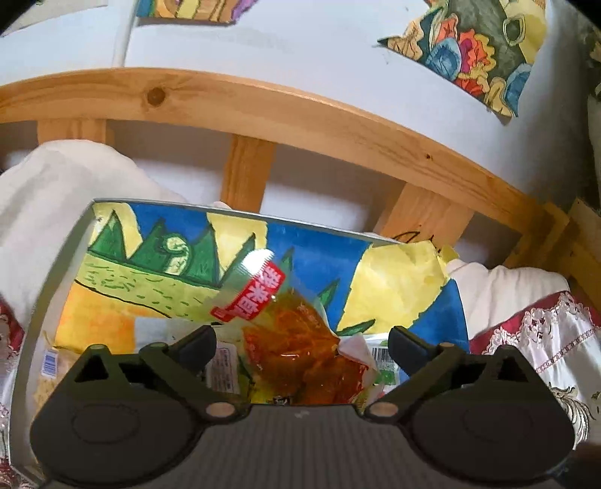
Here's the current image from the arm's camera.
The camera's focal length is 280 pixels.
Question: Which one's nearer, the point at column 204, row 127 or the point at column 484, row 413?
Answer: point at column 484, row 413

Question: Order the point at column 281, row 479 and the point at column 285, row 122 by distance to the camera: which is closest?
Answer: point at column 281, row 479

Question: i need the depth for the point at column 399, row 377
[cm] No need to be exact.
Answer: 19

Question: Estimate depth: the point at column 97, row 135. [cm] No need to be exact.
Answer: 21

Question: How far does the point at column 207, row 230 lie from the point of view of this shot in cm? No need to be exact.
Answer: 23

Question: how far is it the point at column 484, row 413 to the point at column 97, row 135
[cm] No need to be exact.
Answer: 35

Question: How far are the point at column 285, row 122 and the point at column 281, row 479 from each other in cm? No need to be exact.
Answer: 25

